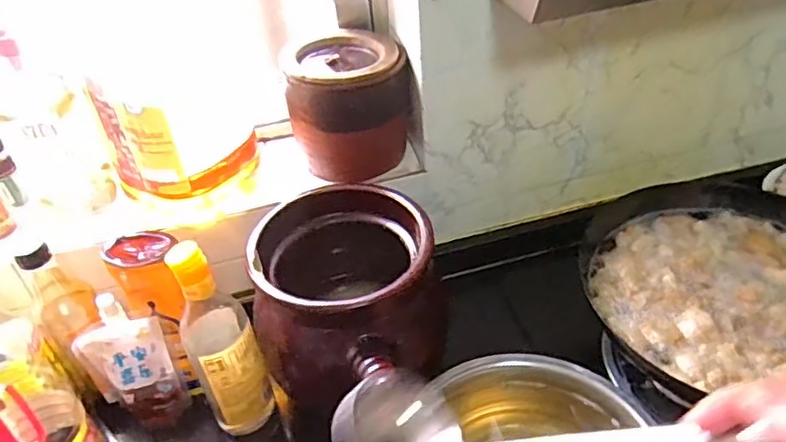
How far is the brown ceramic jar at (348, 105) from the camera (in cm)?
78.7
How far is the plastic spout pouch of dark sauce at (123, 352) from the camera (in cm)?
69.6
